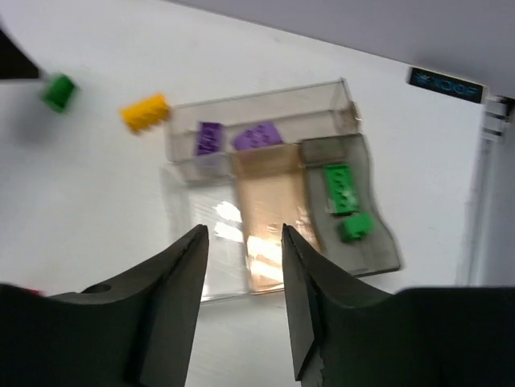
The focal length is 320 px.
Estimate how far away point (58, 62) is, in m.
0.50
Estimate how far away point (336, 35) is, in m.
0.48
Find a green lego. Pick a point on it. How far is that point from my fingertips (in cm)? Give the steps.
Where the fingertips would meet: at (244, 233), depth ~ 14.9 cm
Green lego: at (339, 177), depth ~ 40.9 cm
Forward = object depth - fingertip depth = 40.9 - 14.9 = 26.0 cm
Right of the fingertips ~ 11.2 cm
Down from the fingertips ~ -4.3 cm
Distance = sqrt(forward**2 + right**2 + down**2) = sqrt(26.0**2 + 11.2**2 + (-4.3)**2) = 28.6 cm
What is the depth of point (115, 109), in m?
0.47
